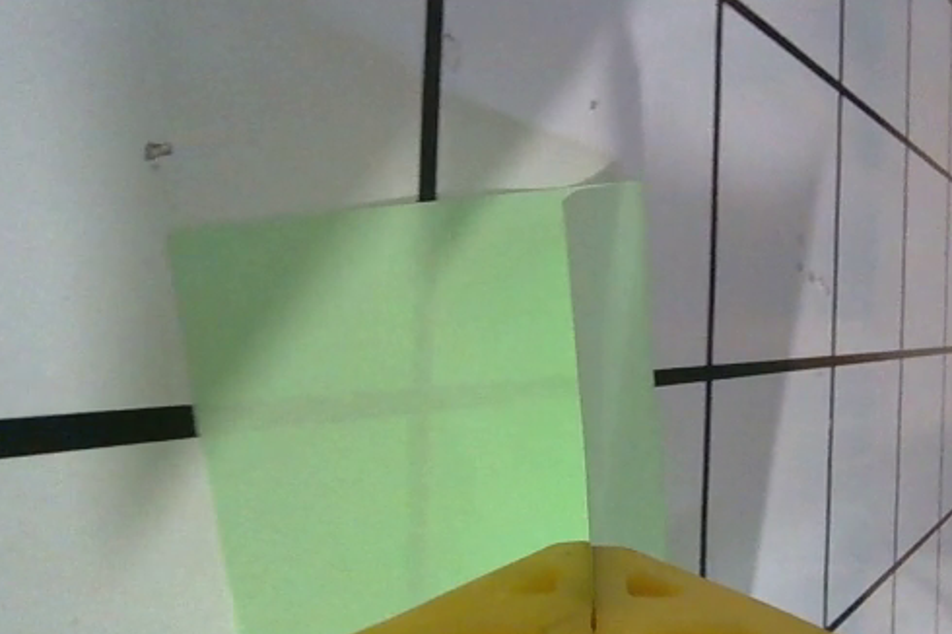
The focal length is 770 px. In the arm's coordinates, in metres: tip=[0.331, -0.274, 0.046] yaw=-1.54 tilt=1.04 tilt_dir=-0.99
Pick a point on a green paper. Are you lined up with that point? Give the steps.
Green paper: at (422, 378)
Spot straight below the gripper: (397, 539)
Error right in the picture ≈ 0.005 m
Error up in the picture ≈ 0.023 m
Picture right, in the arm's axes = (cos(yaw), sin(yaw)) = (cos(-1.54), sin(-1.54)) = (0.031, -1.000)
Picture up, in the arm's axes = (-sin(yaw), cos(yaw)) = (1.000, 0.031)
Move = error right × picture right + error up × picture up = 0.005 × (0.031, -1.000) + 0.023 × (1.000, 0.031) = (0.023, -0.004) m
New position = tip + move = (0.331, -0.274) + (0.023, -0.004) = (0.354, -0.278) m
Length of the move = √(0.023² + (-0.004)²) = 0.023 m
Lined up (within 0.02 m)? 0.023 ≥ 0.02, so no
